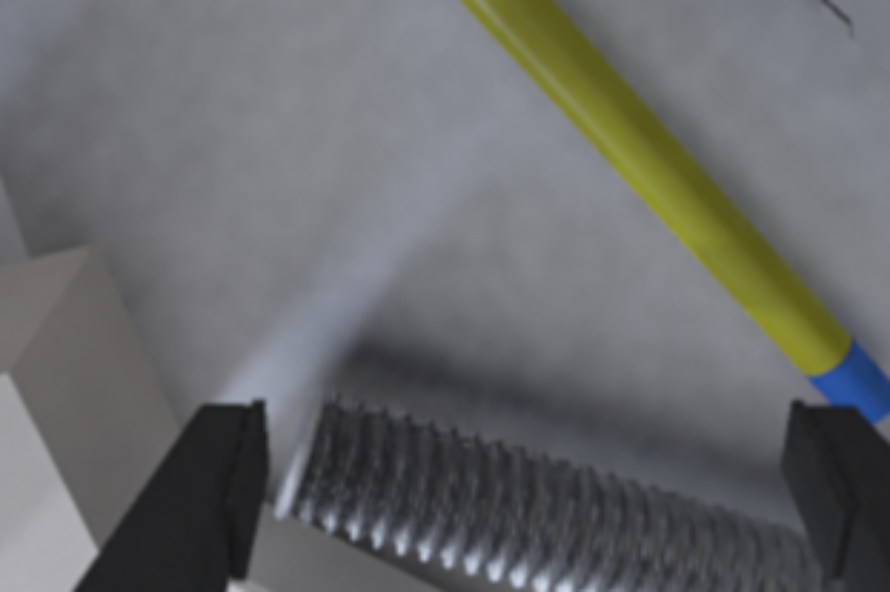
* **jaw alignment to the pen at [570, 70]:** 1 cm right / 4 cm up.
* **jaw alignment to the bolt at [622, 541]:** 1 cm right / 3 cm down.
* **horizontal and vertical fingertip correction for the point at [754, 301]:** 3 cm right / 0 cm up.
